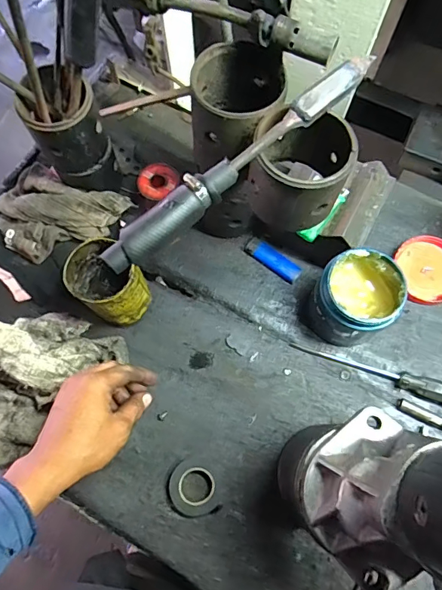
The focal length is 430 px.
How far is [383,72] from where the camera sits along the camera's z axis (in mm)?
2188

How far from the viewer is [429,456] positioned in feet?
0.93

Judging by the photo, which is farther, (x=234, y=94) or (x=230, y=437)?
(x=230, y=437)

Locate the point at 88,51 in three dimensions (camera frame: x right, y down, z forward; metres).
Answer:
(-0.117, -0.215, 0.382)

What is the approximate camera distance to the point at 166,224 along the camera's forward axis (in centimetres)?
33.6

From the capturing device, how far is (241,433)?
51.7 centimetres

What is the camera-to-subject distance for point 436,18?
6.349 ft

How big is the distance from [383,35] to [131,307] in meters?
0.81

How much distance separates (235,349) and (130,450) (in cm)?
17.3

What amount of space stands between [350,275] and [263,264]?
12.5 centimetres

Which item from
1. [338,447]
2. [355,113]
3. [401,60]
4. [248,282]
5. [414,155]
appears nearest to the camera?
[338,447]

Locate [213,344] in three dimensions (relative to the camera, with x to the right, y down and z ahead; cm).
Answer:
(-0.9, 6.3, 54.9)

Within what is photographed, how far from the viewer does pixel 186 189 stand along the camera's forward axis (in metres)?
0.34

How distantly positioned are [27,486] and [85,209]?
334 mm

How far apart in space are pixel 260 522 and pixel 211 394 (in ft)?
0.49

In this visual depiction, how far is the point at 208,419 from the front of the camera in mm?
525

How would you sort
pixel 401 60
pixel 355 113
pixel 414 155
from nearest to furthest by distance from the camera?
pixel 414 155
pixel 355 113
pixel 401 60

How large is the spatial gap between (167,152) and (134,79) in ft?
0.40

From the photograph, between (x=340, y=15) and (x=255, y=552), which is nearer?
(x=255, y=552)

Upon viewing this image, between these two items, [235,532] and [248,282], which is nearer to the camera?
[235,532]

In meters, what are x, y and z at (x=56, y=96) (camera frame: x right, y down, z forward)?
(-0.180, -0.217, 0.475)

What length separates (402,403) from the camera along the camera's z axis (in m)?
0.52

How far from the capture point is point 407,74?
84.77 inches
